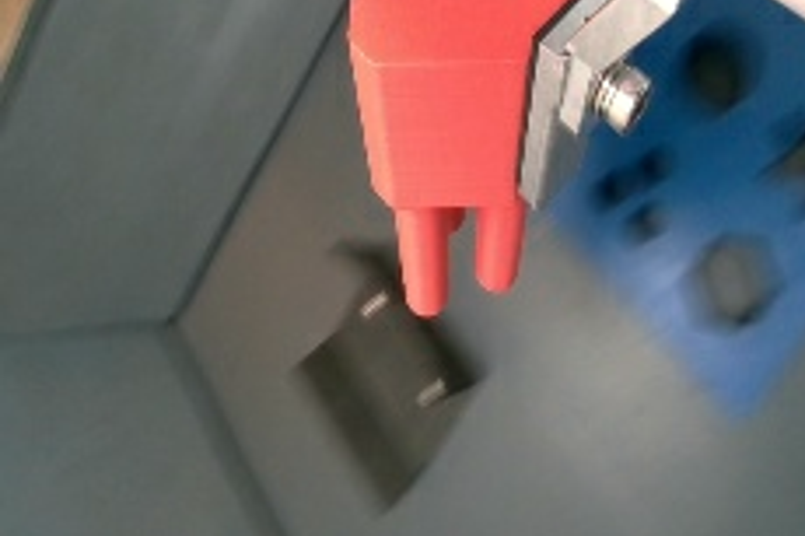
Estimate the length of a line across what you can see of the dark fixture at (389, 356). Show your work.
Real size ≈ 11.5 cm
Endpoints: (321, 408), (433, 324)
Apparent size = √((433 − 321)² + (408 − 324)²) = 140 px
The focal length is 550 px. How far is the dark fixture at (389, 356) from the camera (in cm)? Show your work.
Depth = focal length × real size / apparent size = 550 × 11.5 / 140 = 45.2 cm
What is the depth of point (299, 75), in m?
0.523
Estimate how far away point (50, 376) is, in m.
0.540
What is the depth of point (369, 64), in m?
0.112
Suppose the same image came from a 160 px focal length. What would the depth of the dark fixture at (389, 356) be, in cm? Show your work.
Depth = focal length × real size / apparent size = 160 × 11.5 / 140 = 13.1 cm
